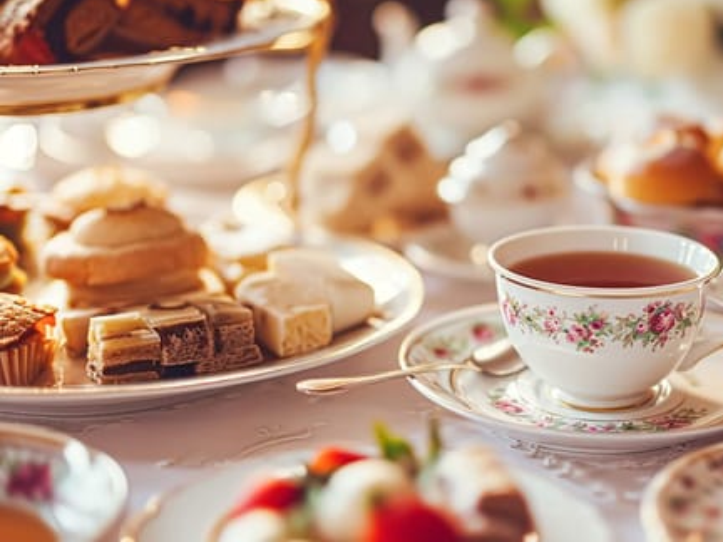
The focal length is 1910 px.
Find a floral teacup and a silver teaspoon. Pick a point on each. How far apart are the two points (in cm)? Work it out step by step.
Floral teacup: pixel (610, 313), depth ≈ 72.8 cm
Silver teaspoon: pixel (476, 362), depth ≈ 78.3 cm
Difference across the image ≈ 5.7 cm
Depth difference = 78.3 - 72.8 = 5.5 cm
Distance = √(difference across the image² + depth difference²) = √(5.7² + 5.5²) = 7.9 cm
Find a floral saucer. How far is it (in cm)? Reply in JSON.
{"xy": [606, 432], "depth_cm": 72.4}
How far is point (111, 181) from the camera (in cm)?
92.4
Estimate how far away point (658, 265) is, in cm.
77.5
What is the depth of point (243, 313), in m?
0.781
